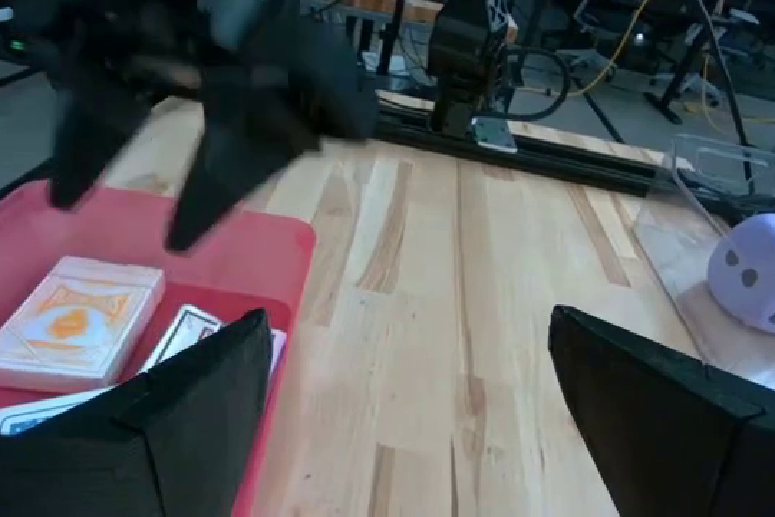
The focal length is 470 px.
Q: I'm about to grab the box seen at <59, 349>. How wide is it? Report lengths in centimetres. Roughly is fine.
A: 9
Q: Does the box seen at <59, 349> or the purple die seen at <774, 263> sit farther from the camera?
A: purple die
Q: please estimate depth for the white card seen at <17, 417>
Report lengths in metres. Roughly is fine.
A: 0.20
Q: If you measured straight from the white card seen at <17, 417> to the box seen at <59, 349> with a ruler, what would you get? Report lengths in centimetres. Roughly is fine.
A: 6
